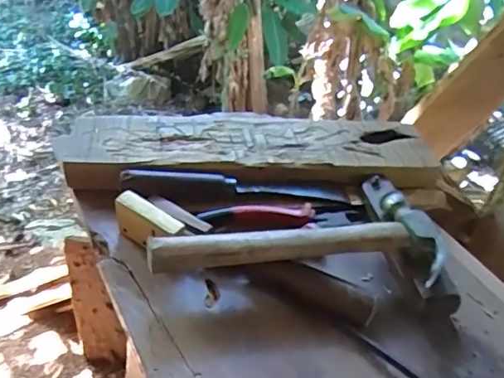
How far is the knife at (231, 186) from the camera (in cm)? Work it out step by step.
Edge pixels: (120, 180), (344, 192)
True span across the view ≈ 25.9 cm
Span in the image = √((344 − 120)² + (192 − 180)²) = 224 px
Focal length ≈ 500 px
Distance = focal length × true span / span in the image = 500 × 25.9 / 224 = 57.8 cm
